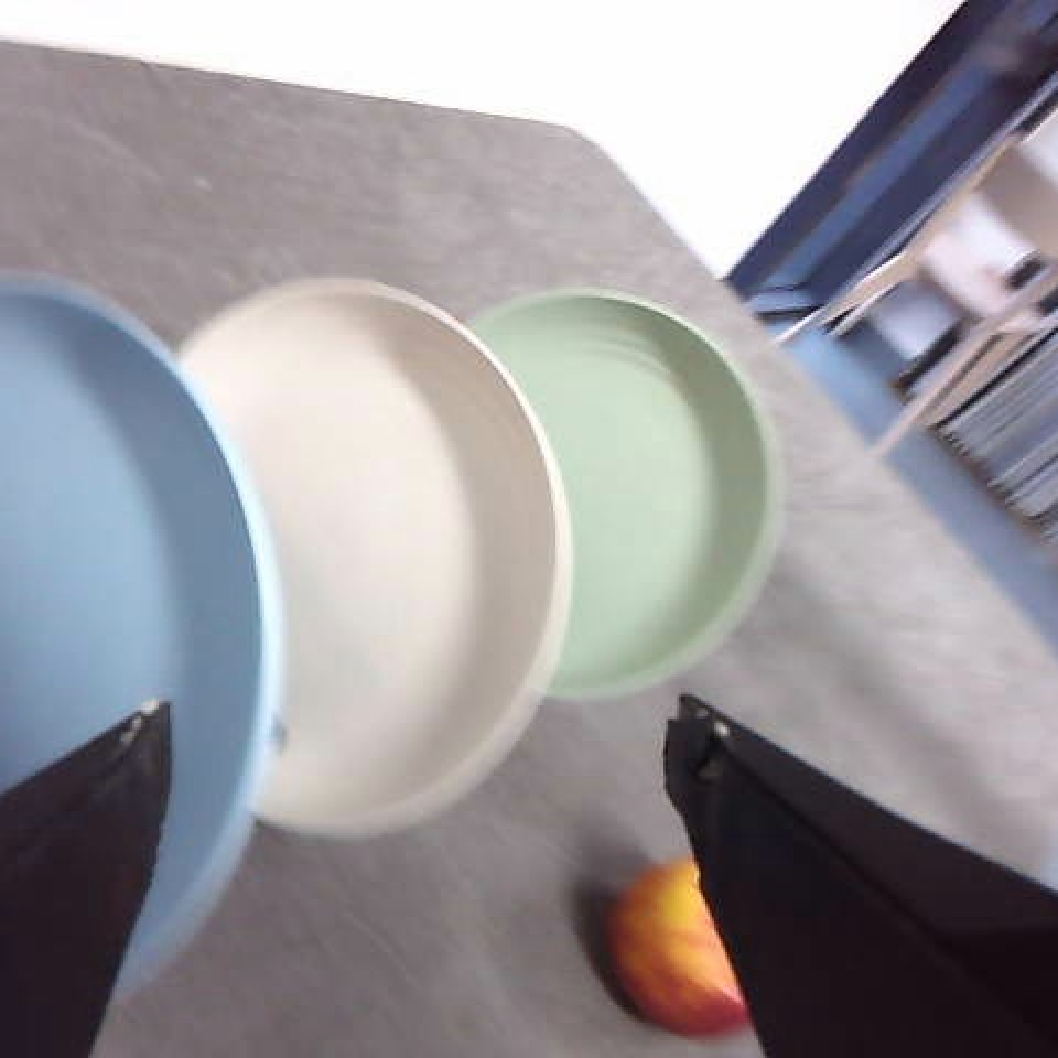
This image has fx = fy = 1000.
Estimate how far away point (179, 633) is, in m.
0.28
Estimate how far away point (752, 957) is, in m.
0.11
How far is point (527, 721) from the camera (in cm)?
51.9
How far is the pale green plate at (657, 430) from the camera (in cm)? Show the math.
Physical span ≈ 18.4 cm
Edge pixels: (604, 292), (683, 667)
Span in the image = √((683 - 604)² + (667 - 292)²) = 383 px
Depth = focal length × physical span / span in the image = 1000 × 18.4 / 383 = 48.0 cm
